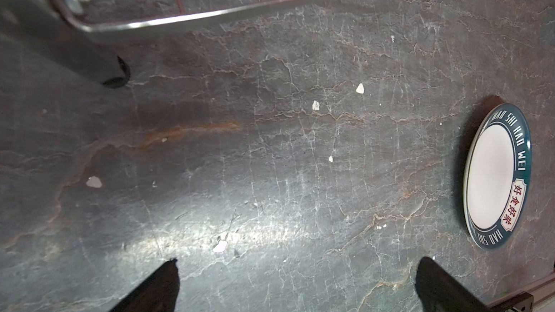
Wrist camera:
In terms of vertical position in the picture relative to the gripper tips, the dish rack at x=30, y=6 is further up.
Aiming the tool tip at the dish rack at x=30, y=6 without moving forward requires 53 mm left and 88 mm up.
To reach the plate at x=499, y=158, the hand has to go right.
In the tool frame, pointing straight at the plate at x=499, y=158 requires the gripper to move down.
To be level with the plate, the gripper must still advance 220 mm.
